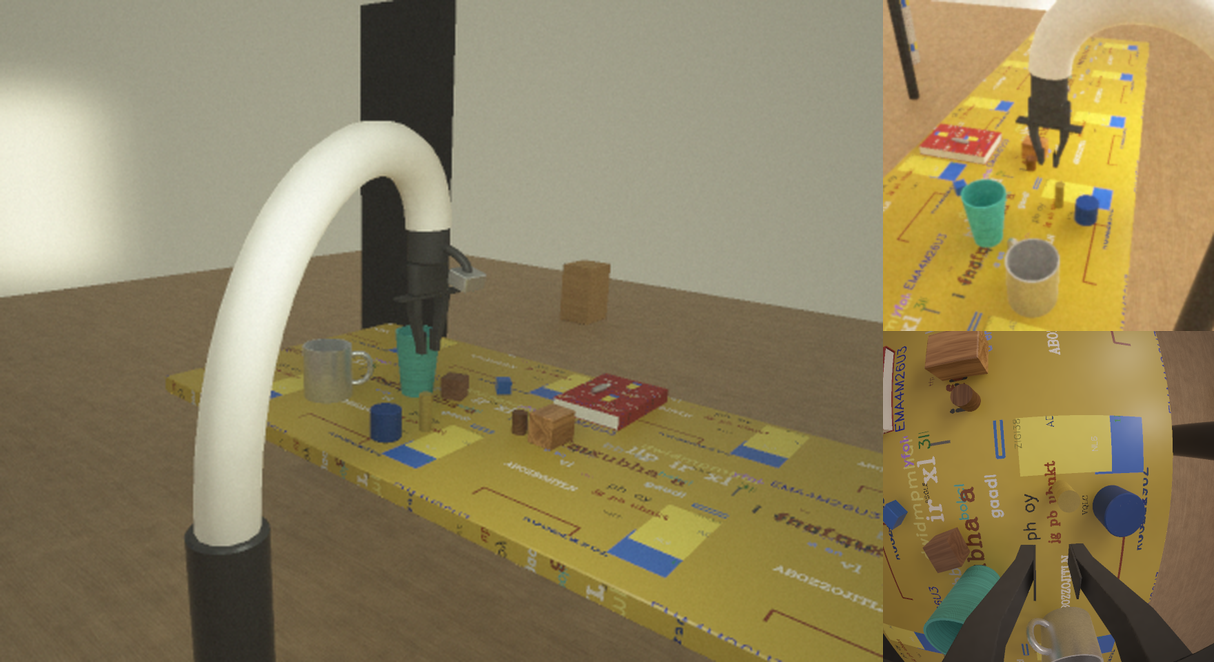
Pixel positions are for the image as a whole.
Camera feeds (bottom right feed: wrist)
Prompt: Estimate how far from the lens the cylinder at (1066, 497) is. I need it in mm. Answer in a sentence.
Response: In camera coordinates, the cylinder at (1066, 497) has a depth of 174 mm.

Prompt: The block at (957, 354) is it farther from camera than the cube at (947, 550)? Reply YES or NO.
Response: NO

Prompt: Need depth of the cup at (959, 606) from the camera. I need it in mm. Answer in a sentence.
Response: Measured from the camera, the cup at (959, 606) is 156 mm away.

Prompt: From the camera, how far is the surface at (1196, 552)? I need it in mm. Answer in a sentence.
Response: Relative to the camera, the surface at (1196, 552) sits at a depth of 1066 mm.

